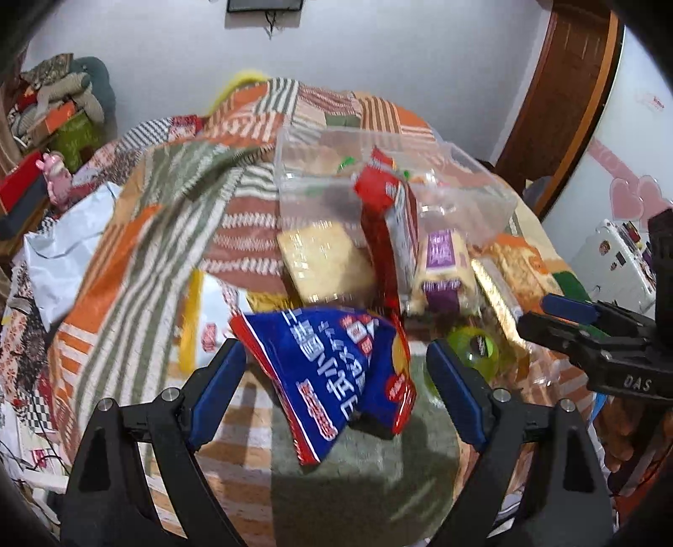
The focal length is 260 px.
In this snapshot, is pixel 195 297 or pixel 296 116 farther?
pixel 296 116

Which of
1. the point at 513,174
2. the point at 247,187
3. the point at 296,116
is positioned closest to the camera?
the point at 247,187

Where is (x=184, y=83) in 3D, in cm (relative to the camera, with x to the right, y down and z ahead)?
(-87.7, -108.0, 98.9)

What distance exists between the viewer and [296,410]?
4.02 inches

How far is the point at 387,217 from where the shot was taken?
0.137m

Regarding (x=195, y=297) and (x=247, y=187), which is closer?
(x=195, y=297)

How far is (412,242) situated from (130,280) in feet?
0.913

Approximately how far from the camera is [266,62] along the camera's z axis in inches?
42.14

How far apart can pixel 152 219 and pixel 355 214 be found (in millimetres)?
218

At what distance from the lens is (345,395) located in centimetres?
10.4

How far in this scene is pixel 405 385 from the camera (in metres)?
0.120

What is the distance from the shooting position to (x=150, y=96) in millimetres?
951

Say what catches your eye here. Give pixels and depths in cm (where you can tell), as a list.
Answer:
- patchwork bedspread (139, 261): 22.1 cm
- clear plastic bin (320, 164)
- wooden door (564, 97)
- red pack (389, 227): 14.1 cm

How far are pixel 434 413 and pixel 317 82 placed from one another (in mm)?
1676

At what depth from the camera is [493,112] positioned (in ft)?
5.233

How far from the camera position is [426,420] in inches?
5.29

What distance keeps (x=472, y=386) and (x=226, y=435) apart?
133 millimetres

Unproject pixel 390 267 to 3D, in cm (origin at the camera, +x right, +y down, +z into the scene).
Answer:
(3.3, -0.3, 15.9)
